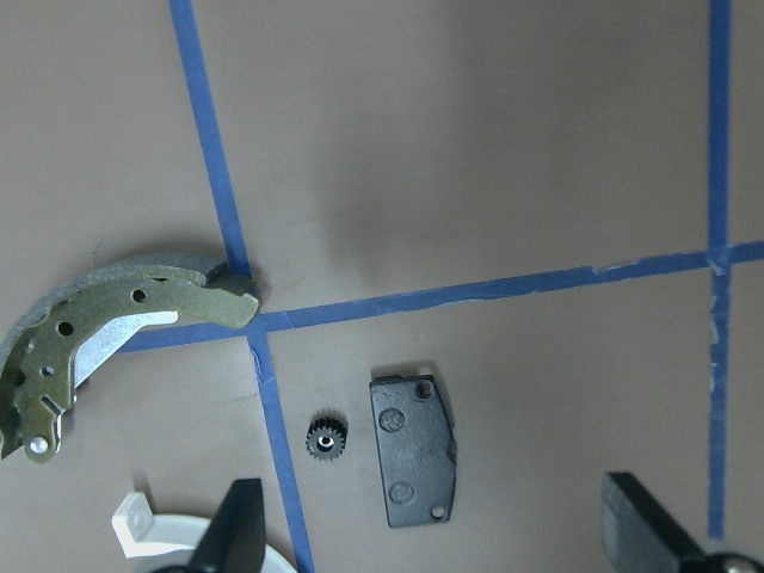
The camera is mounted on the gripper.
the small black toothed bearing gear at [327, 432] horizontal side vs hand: left
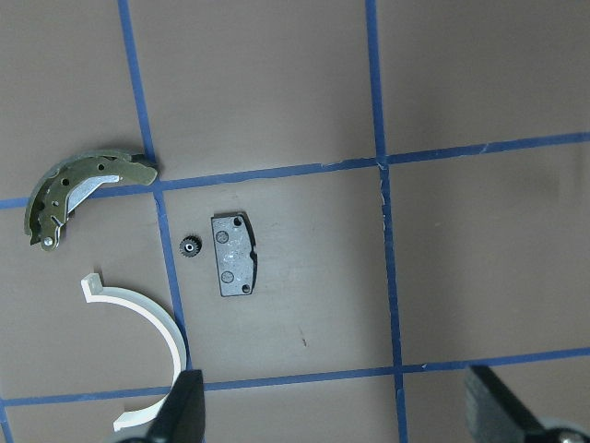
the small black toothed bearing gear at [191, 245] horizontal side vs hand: left
